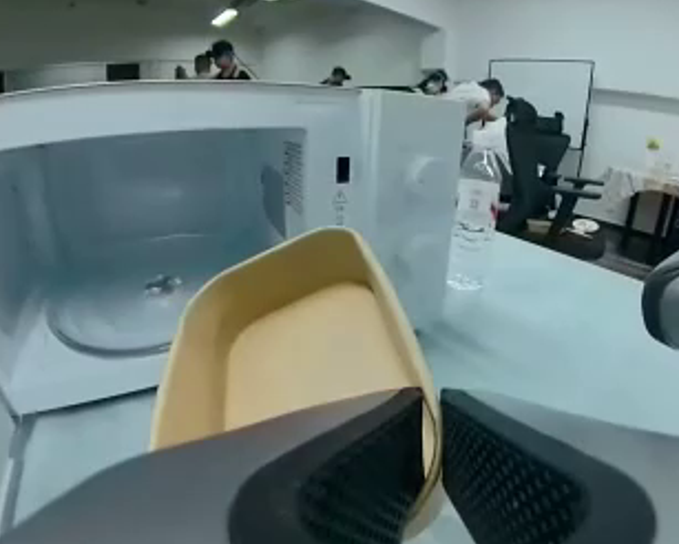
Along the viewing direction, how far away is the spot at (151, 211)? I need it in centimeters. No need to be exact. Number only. 46
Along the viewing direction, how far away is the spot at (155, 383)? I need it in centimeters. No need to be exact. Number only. 30
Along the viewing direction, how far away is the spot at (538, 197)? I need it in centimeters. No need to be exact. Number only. 151
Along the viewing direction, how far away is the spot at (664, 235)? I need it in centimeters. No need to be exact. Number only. 191
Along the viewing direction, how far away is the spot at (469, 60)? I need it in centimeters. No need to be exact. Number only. 320
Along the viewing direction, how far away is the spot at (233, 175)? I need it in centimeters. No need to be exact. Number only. 46
